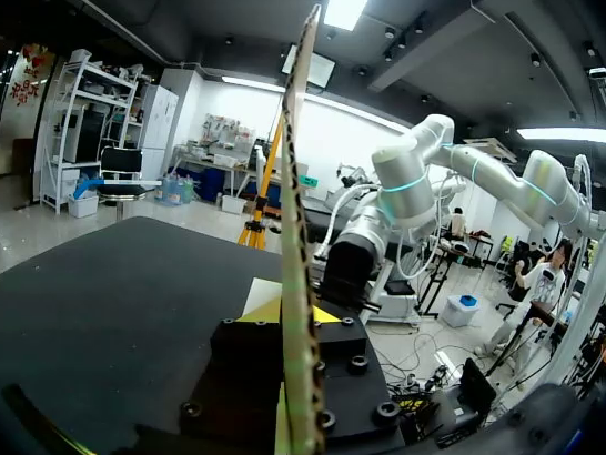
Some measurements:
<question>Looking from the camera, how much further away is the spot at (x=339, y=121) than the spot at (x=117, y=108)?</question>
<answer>About 6.9 ft.</answer>
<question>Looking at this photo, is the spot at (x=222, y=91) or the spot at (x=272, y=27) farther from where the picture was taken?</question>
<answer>The spot at (x=222, y=91).</answer>
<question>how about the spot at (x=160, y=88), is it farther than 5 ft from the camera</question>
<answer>Yes.</answer>
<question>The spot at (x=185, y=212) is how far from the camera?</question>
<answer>About 10.7 ft.</answer>
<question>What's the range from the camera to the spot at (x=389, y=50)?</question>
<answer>About 8.9 ft.</answer>
